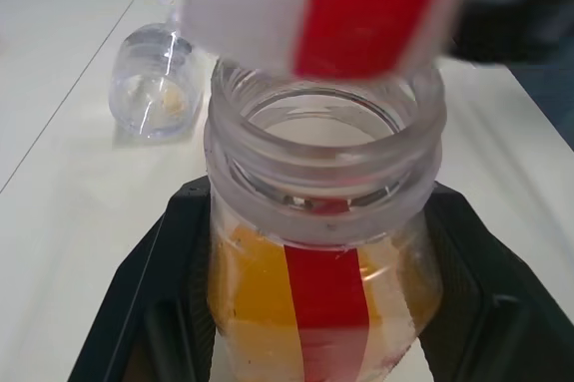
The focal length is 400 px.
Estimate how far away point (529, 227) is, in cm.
23.3
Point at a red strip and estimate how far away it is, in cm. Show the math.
Position in the image: (327, 293)
Edge pixels: (297, 320), (368, 310)
Size in pixels = sqrt((368 - 297)^2 + (320 - 310)^2) = 72 px
True size: about 1.1 cm
Depth = focal length * true size / size in pixels = 400 * 1.1 / 72 = 6.1 cm
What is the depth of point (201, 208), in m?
0.072
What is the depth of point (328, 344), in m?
0.064
